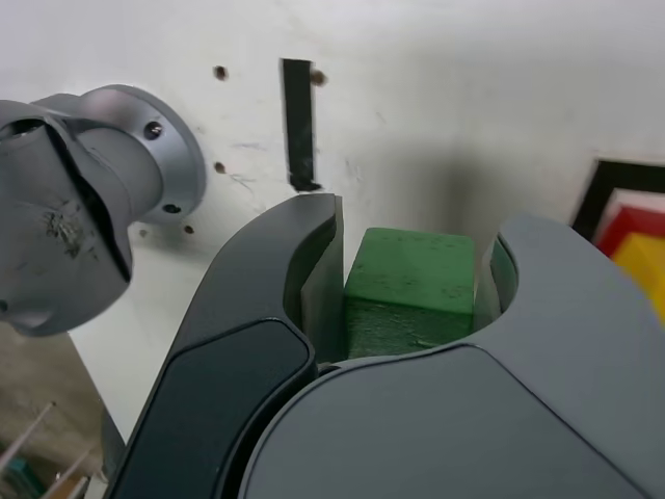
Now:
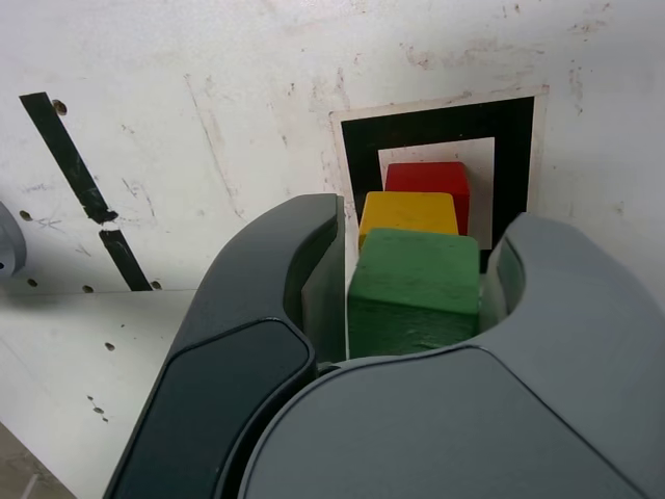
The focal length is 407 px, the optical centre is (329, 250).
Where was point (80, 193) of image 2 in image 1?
[293, 161]
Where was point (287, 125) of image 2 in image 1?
[543, 151]
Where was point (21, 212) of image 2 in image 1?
[216, 164]
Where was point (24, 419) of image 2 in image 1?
[104, 349]
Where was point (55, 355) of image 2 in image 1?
[173, 298]
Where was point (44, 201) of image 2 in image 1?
[249, 159]
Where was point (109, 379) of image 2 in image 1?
hidden
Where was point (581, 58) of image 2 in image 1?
out of view
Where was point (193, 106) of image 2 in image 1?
[460, 112]
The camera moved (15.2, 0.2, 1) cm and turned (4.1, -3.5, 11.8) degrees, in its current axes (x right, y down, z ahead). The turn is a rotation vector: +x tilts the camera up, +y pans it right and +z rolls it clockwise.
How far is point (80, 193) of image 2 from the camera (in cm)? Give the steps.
Same point in image 1: (293, 161)
Lens distortion: small
With the camera's turn undone = (293, 161) rotated by (-4.1, 3.5, -11.8) degrees = (304, 198)
Parallax in x = 304 − 80 = 224 px
Pixels from centre = 304 − 329 = -25 px
Depth = (focal length × move right − pixels from centre × move ahead) ÷ parallax = (407 × 15.2 − (-25) × 1) ÷ 224 = (6186.4 − (-25)) ÷ 224 = 6211.4 ÷ 224 = 27.7 cm
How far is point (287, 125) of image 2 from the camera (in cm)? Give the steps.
Same point in image 1: (543, 151)
Lens distortion: small
With the camera's turn undone = (543, 151) rotated by (-4.1, 3.5, -11.8) degrees = (549, 134)
Parallax in x = 549 − 287 = 262 px
Pixels from centre = 549 − 329 = 220 px
Depth = (focal length × move right − pixels from centre × move ahead) ÷ parallax = (407 × 15.2 − 220 × 1) ÷ 262 = (6186.4 − 220) ÷ 262 = 5966.4 ÷ 262 = 22.8 cm
